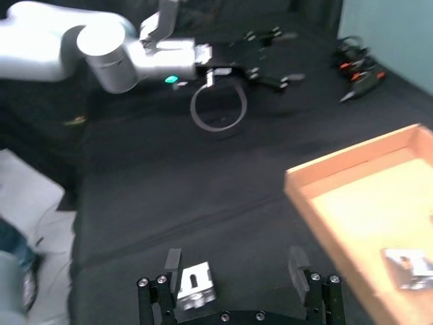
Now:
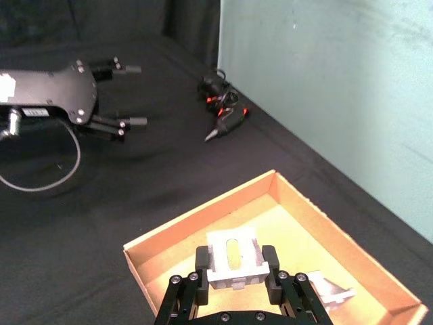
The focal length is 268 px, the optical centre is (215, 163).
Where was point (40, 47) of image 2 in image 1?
[190, 31]
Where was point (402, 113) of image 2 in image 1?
out of view
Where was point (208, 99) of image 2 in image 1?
[343, 65]
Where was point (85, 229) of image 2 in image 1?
[249, 162]
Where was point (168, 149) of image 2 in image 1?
[306, 109]
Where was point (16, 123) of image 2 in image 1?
[213, 78]
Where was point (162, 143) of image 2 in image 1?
[300, 104]
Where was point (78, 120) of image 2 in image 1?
[251, 76]
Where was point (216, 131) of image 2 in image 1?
[352, 93]
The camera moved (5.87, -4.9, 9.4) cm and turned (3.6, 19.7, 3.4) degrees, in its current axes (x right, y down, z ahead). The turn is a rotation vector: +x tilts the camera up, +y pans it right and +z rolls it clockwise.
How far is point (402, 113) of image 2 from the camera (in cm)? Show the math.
Same point in image 1: out of view, so can't triangulate
Depth ≈ 56.7 cm
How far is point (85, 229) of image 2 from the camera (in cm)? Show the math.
Same point in image 1: (249, 162)
Lens distortion: small
Without the rotation = (249, 162) rotated by (-3.6, -19.7, -3.4) degrees = (156, 180)
Parallax in x = 156 − 85 = 71 px
Pixels from centre = 156 − 215 = -59 px
Depth = (focal length × move right − pixels from centre × move ahead) / parallax = (268 × 5.87 − (-59) × 9.4) / 71 = (1573.16 − (-554.6)) / 71 = 2127.76 / 71 = 30.0 cm
